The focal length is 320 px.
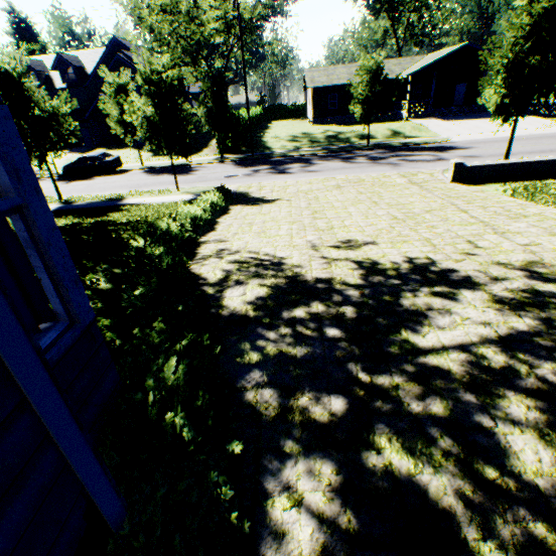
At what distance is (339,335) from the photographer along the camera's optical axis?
457cm

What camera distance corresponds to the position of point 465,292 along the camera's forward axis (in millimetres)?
5333

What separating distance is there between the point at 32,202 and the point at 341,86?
1786 inches

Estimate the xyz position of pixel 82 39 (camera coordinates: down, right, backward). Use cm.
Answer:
(-5804, -4788, -7780)

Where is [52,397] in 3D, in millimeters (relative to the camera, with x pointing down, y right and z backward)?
(574, -1082, -1481)

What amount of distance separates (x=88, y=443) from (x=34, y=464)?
0.45 meters

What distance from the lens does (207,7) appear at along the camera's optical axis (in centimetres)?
2584

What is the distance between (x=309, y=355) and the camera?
426 cm

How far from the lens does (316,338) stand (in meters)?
4.54

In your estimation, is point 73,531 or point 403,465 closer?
point 73,531

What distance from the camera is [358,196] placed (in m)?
13.5

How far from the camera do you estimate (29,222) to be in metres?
2.12

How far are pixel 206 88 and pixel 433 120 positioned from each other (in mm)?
24294

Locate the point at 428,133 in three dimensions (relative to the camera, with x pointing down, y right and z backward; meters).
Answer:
(-13.35, 13.88, -30.97)

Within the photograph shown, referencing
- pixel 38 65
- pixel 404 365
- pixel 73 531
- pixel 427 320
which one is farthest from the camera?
pixel 38 65

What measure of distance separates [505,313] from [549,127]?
33.0m

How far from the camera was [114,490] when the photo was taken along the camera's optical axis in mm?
1928

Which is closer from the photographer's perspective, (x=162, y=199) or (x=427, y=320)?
(x=427, y=320)

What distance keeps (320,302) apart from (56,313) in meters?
3.76

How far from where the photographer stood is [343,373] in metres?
3.94

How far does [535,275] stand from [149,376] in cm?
623

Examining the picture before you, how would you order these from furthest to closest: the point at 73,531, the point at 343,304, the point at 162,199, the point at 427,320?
the point at 162,199 → the point at 343,304 → the point at 427,320 → the point at 73,531

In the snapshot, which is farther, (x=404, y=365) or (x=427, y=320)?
(x=427, y=320)
